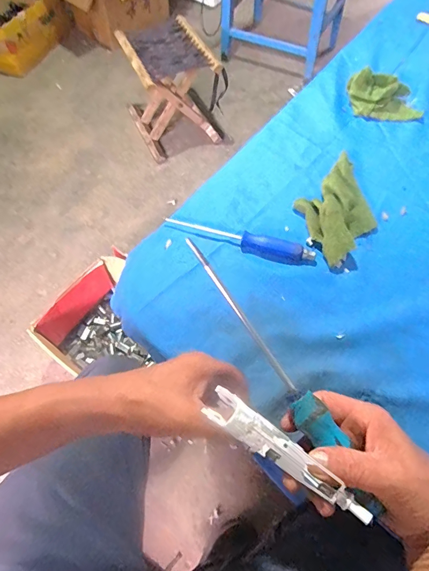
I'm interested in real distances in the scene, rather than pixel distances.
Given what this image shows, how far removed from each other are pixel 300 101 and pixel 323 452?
0.539 metres

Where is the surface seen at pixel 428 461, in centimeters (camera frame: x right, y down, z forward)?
(15.6, 12.9, 27.9)

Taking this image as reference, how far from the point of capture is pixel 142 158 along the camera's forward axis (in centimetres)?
143.4

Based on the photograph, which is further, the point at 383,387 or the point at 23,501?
the point at 23,501

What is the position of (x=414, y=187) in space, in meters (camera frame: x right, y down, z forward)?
(0.277, -0.136, 0.530)

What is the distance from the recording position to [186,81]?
1.291 metres

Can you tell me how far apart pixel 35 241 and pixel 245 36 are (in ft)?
4.137

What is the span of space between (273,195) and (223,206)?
72 millimetres

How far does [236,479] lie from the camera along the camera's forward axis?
88.7 centimetres

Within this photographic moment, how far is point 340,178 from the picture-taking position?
0.513 m

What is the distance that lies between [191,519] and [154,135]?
1256 millimetres

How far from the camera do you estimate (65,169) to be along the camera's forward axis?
4.873 feet

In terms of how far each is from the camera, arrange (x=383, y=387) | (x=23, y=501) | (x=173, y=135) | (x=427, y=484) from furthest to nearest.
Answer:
1. (x=173, y=135)
2. (x=23, y=501)
3. (x=383, y=387)
4. (x=427, y=484)

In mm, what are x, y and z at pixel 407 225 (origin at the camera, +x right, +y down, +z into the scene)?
(252, -78, 499)

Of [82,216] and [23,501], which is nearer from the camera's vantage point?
[23,501]

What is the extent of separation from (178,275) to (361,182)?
0.963 feet

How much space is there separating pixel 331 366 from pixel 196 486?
0.659 meters

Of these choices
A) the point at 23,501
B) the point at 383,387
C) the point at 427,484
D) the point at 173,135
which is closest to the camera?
the point at 427,484

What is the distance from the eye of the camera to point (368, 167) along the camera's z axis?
550 mm

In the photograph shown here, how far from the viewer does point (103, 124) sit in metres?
1.508

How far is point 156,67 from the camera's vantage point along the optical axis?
1216 millimetres

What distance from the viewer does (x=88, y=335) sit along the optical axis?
1.076 m
